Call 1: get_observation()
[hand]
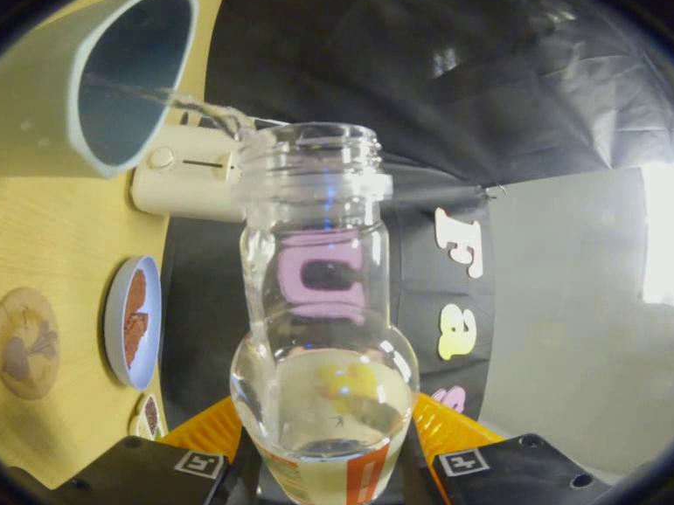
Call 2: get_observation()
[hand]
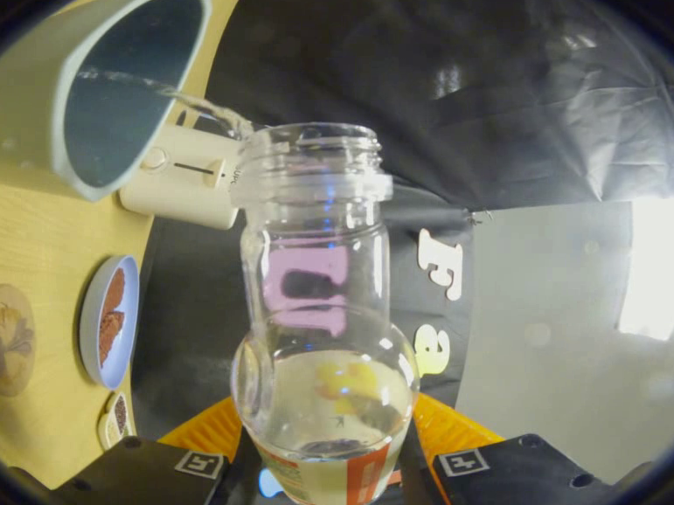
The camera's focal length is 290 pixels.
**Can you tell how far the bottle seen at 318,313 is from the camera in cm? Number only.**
7.9

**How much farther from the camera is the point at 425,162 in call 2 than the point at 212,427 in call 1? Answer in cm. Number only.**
105.8

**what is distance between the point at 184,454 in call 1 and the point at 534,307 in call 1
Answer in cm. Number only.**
180.0

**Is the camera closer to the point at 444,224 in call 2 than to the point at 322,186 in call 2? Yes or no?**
no

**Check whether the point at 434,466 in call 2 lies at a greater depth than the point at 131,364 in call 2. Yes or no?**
no

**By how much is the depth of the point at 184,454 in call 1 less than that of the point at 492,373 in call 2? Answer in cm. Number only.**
135.0

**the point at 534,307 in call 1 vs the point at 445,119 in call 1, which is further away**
point at 534,307 in call 1

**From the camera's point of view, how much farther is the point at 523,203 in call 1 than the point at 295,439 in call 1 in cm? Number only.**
142.1

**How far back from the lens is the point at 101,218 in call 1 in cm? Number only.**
23.0

